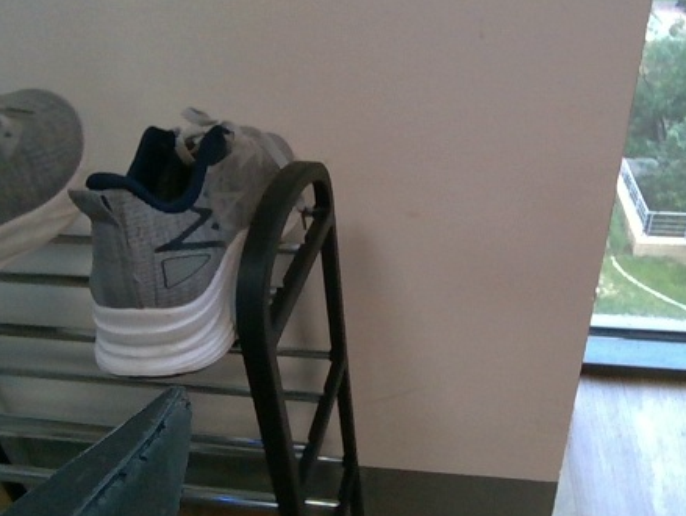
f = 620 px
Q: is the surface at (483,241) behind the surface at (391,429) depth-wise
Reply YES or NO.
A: NO
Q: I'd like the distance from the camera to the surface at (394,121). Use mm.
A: 515
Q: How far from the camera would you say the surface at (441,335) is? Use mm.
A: 628
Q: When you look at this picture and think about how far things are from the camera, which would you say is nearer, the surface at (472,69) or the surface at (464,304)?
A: surface at (472,69)
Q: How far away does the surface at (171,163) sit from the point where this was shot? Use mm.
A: 393
